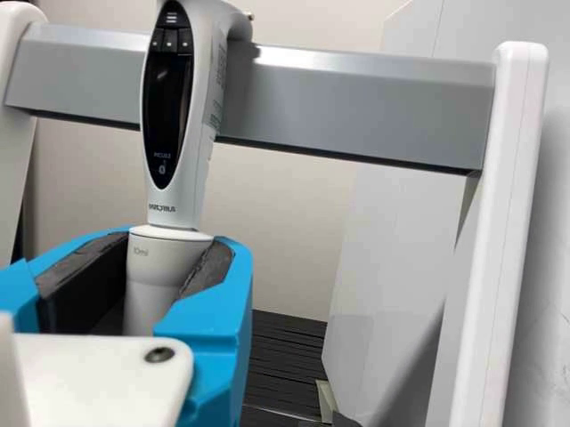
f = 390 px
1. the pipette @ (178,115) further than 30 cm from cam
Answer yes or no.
no
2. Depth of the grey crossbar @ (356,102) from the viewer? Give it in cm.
18.3 cm
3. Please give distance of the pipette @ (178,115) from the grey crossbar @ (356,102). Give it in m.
0.093 m
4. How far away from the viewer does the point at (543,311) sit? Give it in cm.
18.3 cm
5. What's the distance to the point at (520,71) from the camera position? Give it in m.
0.168 m
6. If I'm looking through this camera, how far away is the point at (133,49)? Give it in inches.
8.1 in
